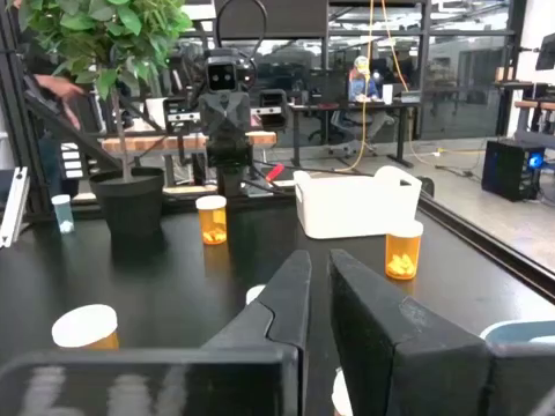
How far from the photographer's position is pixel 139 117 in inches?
76.73

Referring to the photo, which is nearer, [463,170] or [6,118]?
[6,118]

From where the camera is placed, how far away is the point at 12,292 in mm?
476

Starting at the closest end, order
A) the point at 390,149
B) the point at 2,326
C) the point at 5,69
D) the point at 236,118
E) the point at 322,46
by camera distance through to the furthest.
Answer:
the point at 2,326 < the point at 236,118 < the point at 5,69 < the point at 322,46 < the point at 390,149

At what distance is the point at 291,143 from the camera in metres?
4.859

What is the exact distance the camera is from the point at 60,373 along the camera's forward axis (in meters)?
0.036

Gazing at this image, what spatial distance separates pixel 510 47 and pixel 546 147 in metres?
2.484

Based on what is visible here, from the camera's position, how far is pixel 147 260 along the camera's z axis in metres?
0.546

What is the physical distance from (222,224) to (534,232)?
9.265ft

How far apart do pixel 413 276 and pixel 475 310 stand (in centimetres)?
8.7

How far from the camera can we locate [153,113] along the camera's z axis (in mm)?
2122

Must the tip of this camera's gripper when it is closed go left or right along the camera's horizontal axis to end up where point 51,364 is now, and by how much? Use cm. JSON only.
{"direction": "left", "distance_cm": 3.5}

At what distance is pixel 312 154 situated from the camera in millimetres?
4947

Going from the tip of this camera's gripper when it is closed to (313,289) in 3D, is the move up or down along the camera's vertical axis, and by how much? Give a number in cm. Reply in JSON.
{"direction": "down", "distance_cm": 8.0}

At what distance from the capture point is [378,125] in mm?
4922

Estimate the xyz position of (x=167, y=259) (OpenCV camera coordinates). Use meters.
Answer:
(-0.159, 0.074, 0.548)

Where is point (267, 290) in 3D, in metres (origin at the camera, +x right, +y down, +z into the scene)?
(-0.002, 0.017, 0.079)

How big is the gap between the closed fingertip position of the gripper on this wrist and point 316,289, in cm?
35.7

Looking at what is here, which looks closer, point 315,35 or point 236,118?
point 236,118

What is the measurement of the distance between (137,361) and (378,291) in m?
0.054

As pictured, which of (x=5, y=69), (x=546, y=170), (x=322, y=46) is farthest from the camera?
(x=322, y=46)

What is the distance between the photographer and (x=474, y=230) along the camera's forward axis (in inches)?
22.53

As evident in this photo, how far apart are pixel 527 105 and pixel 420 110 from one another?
1918 mm

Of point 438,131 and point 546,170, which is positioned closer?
point 546,170

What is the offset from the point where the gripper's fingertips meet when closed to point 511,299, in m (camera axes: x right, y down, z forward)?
(0.252, 0.086, 0.309)

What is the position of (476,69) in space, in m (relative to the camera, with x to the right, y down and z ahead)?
(2.681, -1.856, 4.948)

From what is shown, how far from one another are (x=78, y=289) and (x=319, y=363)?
32.0 cm
